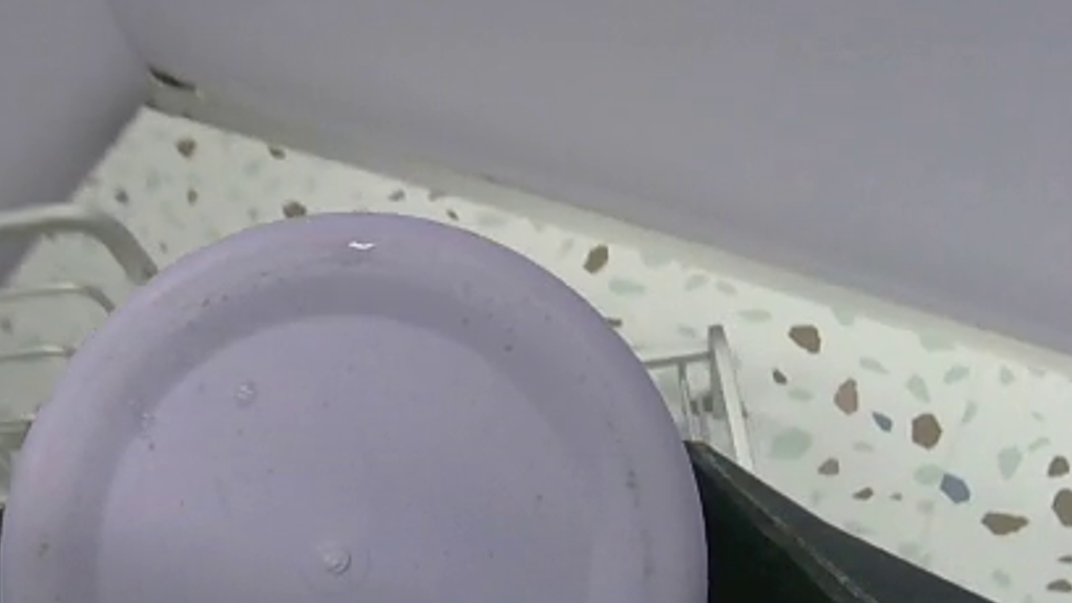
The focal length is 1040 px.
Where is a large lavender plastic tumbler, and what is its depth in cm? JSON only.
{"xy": [355, 551], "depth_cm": 9.2}
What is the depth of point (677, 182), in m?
0.597
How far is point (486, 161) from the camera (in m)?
0.671
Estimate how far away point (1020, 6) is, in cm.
39.4
